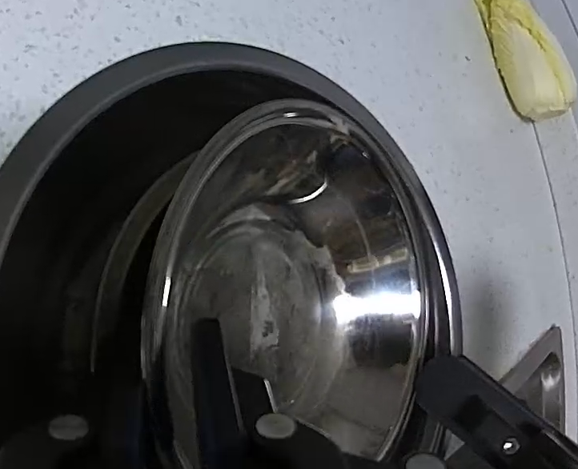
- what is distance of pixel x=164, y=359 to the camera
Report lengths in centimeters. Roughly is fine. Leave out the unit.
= 10
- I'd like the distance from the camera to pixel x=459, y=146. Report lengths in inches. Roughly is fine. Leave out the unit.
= 13
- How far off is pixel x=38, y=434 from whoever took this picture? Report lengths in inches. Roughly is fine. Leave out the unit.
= 3
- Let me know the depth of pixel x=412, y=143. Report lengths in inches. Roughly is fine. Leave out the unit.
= 11
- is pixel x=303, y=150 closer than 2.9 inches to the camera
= no
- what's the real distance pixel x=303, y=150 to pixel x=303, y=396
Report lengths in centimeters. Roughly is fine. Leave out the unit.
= 9
